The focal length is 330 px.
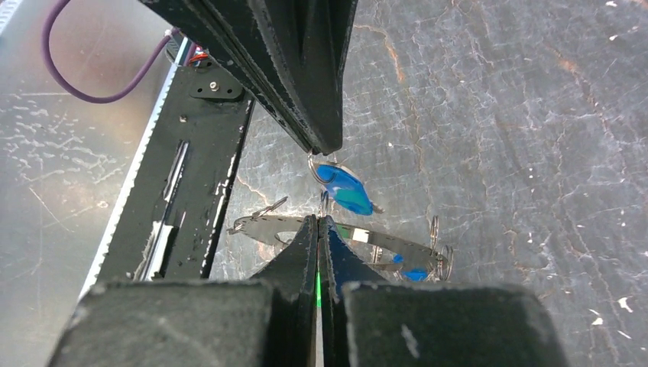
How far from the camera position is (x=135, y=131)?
1.321ft

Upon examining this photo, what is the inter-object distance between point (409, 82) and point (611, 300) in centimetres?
26.3

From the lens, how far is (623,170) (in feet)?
0.95

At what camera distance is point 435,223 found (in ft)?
0.99

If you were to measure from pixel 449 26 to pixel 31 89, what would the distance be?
57.0cm

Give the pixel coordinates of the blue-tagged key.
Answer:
(344,191)

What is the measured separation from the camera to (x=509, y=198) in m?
0.30

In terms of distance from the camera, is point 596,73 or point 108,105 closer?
point 596,73

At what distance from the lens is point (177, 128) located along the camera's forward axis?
0.39 m

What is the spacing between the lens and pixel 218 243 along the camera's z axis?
33.1 centimetres

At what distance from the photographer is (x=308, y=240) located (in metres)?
0.11

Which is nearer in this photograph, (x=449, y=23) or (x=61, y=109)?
(x=449, y=23)

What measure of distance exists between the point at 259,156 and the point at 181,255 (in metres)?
0.13

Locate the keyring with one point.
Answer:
[390,246]

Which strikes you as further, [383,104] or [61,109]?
[61,109]

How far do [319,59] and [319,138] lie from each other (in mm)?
28

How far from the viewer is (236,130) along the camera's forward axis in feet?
1.24

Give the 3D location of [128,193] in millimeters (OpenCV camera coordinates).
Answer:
(-218, 10, 370)

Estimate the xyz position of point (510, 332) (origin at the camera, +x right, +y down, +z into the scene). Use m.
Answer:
(0.018, 0.014, 0.031)
